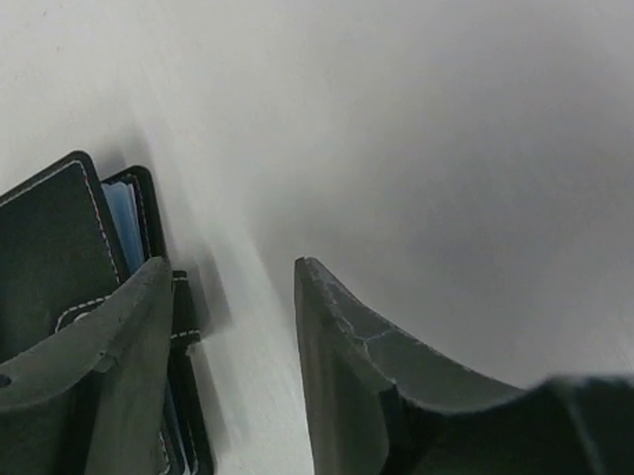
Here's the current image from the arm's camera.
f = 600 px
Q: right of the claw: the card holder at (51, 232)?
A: No
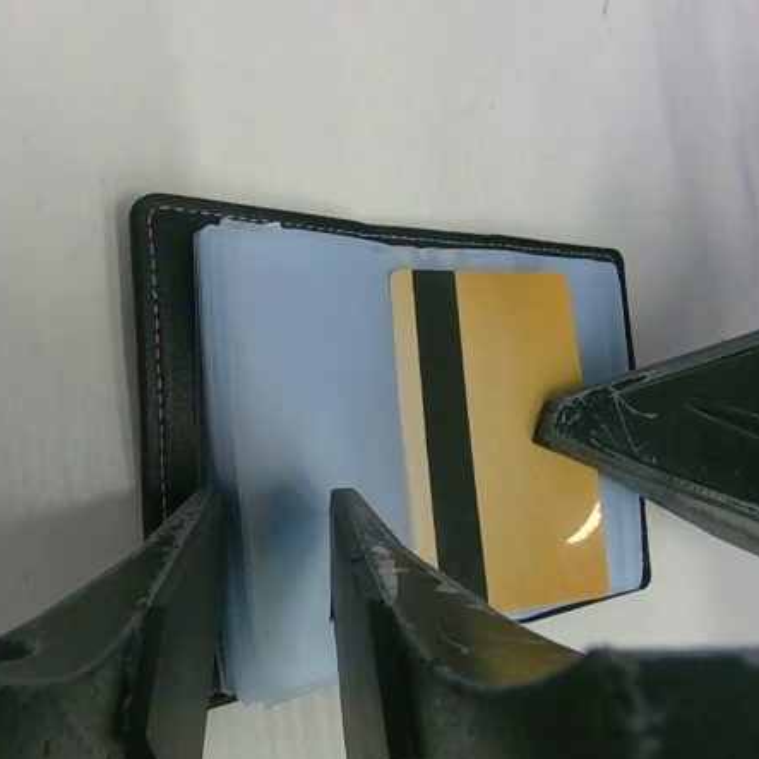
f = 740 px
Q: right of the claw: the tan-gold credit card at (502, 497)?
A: Yes
